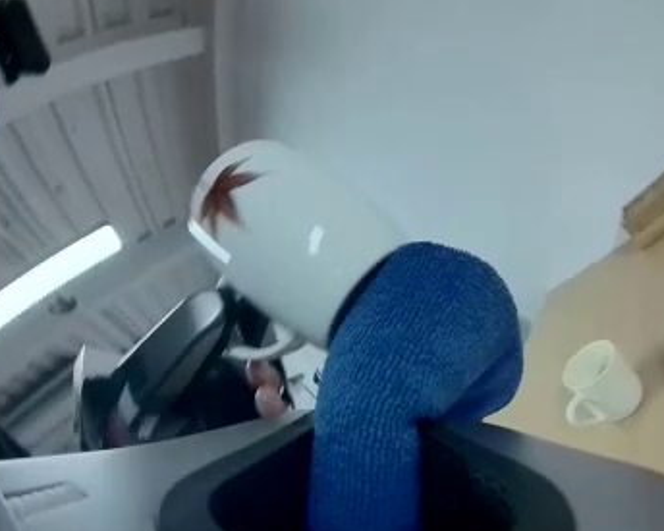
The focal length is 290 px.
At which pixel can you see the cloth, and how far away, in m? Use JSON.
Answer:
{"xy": [387, 441], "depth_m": 0.070}

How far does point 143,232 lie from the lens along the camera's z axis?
7.810 ft

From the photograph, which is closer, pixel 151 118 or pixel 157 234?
pixel 151 118

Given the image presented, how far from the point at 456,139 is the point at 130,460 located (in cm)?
98.4

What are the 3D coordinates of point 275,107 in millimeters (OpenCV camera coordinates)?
(-301, -794, 1376)

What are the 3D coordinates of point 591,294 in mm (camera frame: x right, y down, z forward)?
(646, 72, 557)

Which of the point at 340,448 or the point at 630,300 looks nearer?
the point at 340,448

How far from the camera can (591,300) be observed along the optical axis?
539 mm

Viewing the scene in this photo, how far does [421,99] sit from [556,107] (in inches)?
16.26

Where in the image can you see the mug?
[292, 242]

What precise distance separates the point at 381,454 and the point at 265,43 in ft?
5.17

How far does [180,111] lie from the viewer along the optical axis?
6.029 ft

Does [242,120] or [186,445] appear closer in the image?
[186,445]

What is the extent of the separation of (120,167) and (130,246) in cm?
80.0

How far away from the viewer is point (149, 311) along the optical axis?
3355mm

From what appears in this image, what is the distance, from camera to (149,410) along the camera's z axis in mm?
135

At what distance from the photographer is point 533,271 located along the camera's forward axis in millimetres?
838

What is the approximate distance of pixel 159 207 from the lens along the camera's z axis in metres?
2.32

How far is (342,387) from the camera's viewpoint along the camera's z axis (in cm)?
8.0
